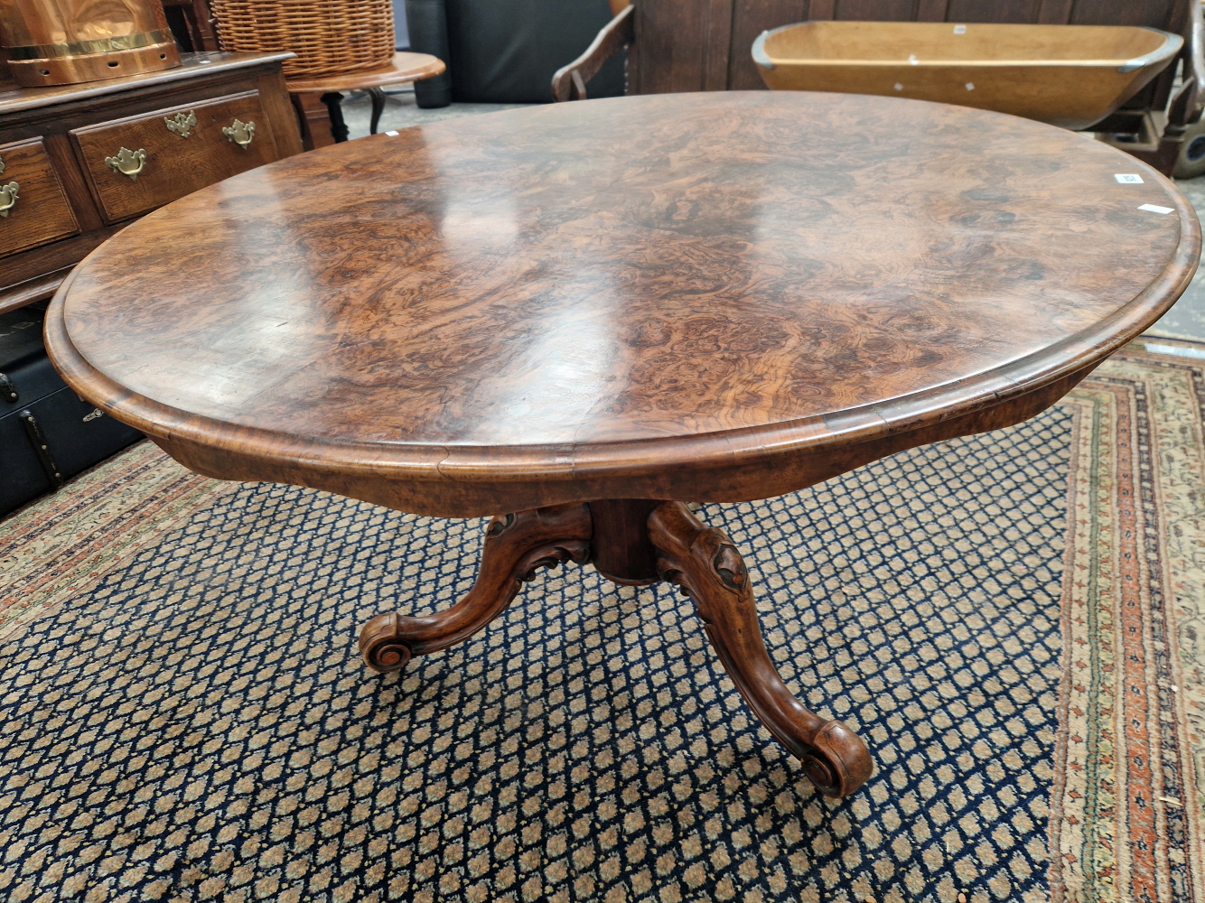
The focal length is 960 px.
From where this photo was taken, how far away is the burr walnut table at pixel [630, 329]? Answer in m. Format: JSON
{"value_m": 0.927}

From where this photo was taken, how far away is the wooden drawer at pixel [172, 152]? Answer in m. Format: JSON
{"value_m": 1.919}

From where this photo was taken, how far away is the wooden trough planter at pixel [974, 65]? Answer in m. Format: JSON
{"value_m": 1.890}

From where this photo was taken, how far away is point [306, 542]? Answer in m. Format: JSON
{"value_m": 1.691}

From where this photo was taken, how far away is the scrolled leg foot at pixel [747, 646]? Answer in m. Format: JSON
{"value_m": 1.223}

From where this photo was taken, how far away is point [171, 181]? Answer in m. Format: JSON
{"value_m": 1.939}

